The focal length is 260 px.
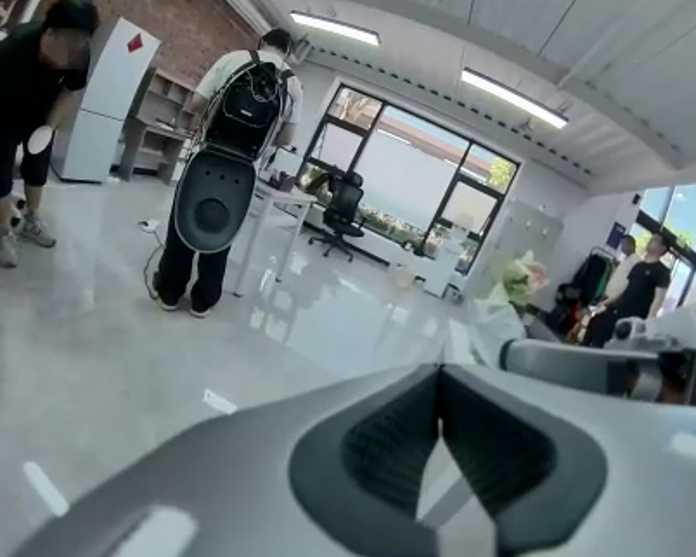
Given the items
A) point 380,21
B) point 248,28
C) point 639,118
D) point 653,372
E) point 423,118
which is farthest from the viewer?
point 423,118

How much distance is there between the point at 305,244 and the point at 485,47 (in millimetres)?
3036

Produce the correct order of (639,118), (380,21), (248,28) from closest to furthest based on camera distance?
(639,118)
(380,21)
(248,28)

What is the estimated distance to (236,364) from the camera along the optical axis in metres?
1.343

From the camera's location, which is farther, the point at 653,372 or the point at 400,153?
the point at 400,153

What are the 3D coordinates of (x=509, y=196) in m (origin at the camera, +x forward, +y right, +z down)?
(3.293, 2.417, -1.232)

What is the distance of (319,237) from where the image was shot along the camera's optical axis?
12.644 feet

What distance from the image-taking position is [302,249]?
129.21 inches

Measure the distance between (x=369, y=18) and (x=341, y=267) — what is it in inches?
116.73

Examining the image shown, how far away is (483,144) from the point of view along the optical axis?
337.4 cm

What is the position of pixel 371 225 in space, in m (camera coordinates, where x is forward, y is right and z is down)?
(4.254, 0.363, -0.862)

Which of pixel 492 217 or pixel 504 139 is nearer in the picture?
pixel 504 139

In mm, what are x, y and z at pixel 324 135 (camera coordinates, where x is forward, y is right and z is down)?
(4217, -515, -2426)

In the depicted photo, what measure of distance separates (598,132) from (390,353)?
3.232 meters

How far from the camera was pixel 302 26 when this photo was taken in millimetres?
2801

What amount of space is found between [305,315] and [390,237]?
101.29 inches

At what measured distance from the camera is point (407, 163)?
3858mm

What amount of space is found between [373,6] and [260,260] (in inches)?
103.50

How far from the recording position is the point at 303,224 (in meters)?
4.319

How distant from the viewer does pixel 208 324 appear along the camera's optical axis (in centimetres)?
151.4

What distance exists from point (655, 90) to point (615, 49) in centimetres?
53.8

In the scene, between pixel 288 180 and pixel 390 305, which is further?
pixel 390 305

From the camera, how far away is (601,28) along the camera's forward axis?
67.8cm
